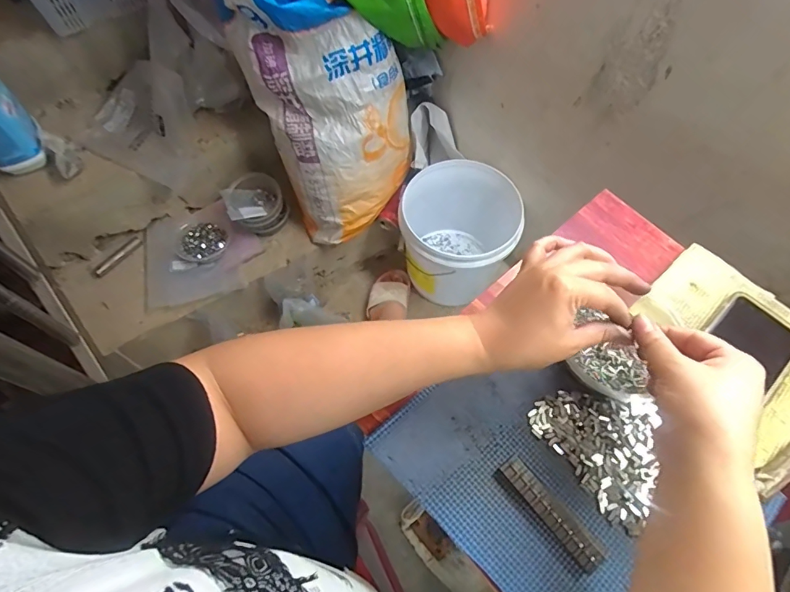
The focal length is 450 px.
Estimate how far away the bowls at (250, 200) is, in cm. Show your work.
Opposite edges: (245, 174), (270, 235)
Physical size ≈ 14.6 cm
Size in pixels = sqrt((270 - 245)^2 + (235 - 174)^2) = 66 px
Depth = focal length * physical size / size in pixels = 450 * 14.6 / 66 = 99.5 cm
